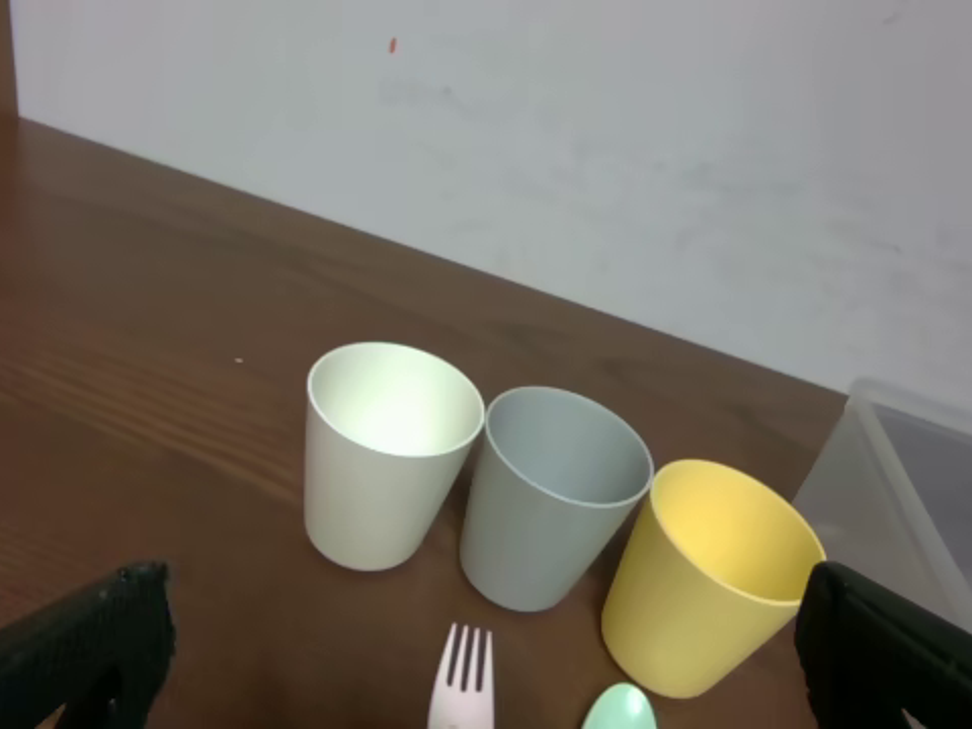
If the picture were gradually cropped from its right side, which of the white fork at pixel (464, 677) or the yellow cup at pixel (730, 614) would survive longer?
the white fork

A curtain drawn across the picture starting from the right side would cover which first, the white fork at pixel (464, 677) or the yellow cup at pixel (730, 614)?
the yellow cup

